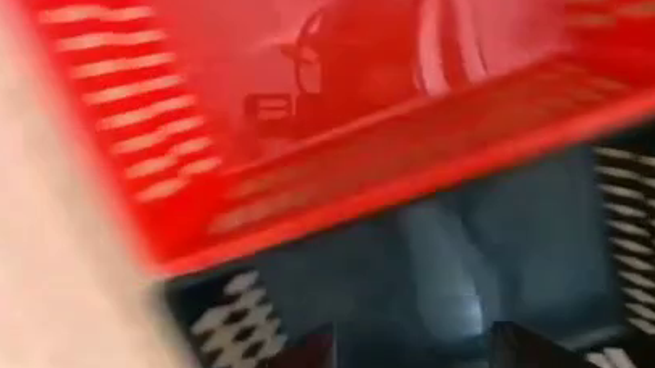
What forward advance puts the fingertips level with the black tray located at (455, 331), in millimeters? No need to be exact. Spell it out.
Answer:
Eighty-eight millimetres.
What direction, left or right, puts the gripper in line with the black tray located at (455, 331)?
Answer:
Right.
